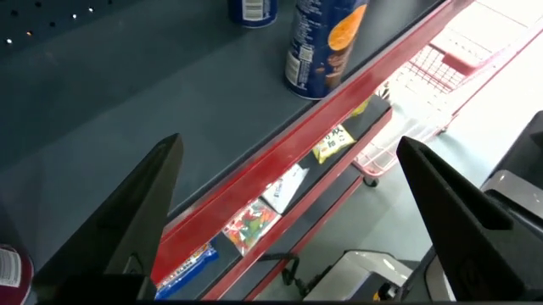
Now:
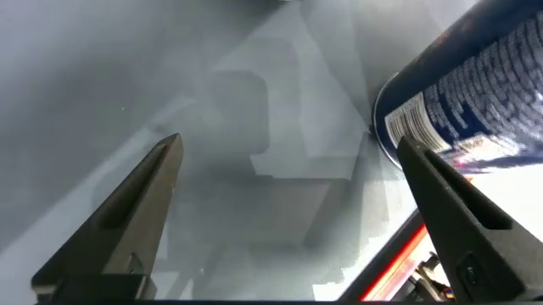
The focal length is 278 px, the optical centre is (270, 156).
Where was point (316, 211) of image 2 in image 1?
[266, 99]
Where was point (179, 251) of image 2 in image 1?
[197, 112]
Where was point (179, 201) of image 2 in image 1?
[199, 94]
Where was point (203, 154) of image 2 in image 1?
[212, 77]
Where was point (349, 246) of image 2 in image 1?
[281, 112]
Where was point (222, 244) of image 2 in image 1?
[219, 110]
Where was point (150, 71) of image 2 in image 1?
[190, 47]
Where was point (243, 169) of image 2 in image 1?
[232, 83]
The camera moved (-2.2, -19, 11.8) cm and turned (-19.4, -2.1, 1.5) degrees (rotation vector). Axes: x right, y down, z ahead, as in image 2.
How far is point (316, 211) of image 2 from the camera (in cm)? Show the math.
Same point in image 1: (266, 99)
Lens distortion: small
With the camera's turn undone = (266, 99) rotated by (19.4, 2.1, -1.5) degrees = (273, -11)
Parallax in y = -11 − 211 = -222 px
Pixels from centre = -11 − 156 = -167 px
Depth = (focal length × move down − pixels from centre × move ahead) ÷ parallax = (278 × (-19) − (-167) × 11.8) ÷ (-222) = (-5282 − (-1970.6)) ÷ (-222) = -3311.4 ÷ (-222) = 14.9 cm
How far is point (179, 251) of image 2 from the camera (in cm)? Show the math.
Same point in image 1: (197, 112)
Lens distortion: small
With the camera's turn undone = (197, 112) rotated by (19.4, 2.1, -1.5) degrees = (197, 9)
Parallax in y = 9 − 251 = -242 px
Pixels from centre = 9 − 156 = -147 px
Depth = (focal length × move down − pixels from centre × move ahead) ÷ parallax = (278 × (-19) − (-147) × 11.8) ÷ (-242) = (-5282 − (-1734.6)) ÷ (-242) = -3547.4 ÷ (-242) = 14.7 cm
